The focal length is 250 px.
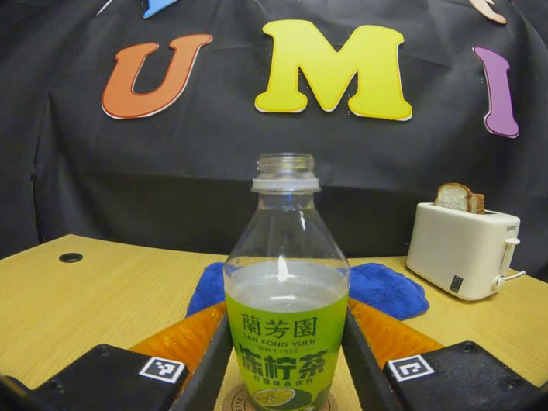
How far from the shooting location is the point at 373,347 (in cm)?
8.5

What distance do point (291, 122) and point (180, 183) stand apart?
10.24 inches

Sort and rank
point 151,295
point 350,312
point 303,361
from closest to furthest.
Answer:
point 303,361
point 350,312
point 151,295

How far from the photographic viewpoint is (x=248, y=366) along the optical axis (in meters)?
0.105

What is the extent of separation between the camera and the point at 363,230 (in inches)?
18.63

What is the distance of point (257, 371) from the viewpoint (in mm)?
102

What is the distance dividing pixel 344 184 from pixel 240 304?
15.56 inches

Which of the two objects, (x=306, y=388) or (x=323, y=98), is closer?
(x=306, y=388)

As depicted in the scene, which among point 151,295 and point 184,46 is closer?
point 151,295

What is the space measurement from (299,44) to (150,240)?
600 mm

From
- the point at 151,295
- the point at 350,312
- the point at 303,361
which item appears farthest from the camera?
the point at 151,295

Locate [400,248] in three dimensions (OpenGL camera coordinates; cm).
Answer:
(27.3, -10.7, -48.1)

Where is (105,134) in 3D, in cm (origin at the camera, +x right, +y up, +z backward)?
(-41.3, 19.4, -48.2)

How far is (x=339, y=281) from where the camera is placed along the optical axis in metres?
0.104

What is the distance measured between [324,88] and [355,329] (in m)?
0.484

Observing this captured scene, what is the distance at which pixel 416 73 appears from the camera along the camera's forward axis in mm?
429

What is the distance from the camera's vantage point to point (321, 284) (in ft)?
0.324

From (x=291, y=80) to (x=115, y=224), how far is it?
54.3 cm

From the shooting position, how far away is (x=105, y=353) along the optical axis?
66 millimetres

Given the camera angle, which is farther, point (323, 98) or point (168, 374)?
point (323, 98)

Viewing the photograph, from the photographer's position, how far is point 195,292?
0.311 meters

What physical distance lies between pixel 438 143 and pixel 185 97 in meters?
0.562

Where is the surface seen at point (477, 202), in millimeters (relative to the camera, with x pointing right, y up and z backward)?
(335, 6, -309)
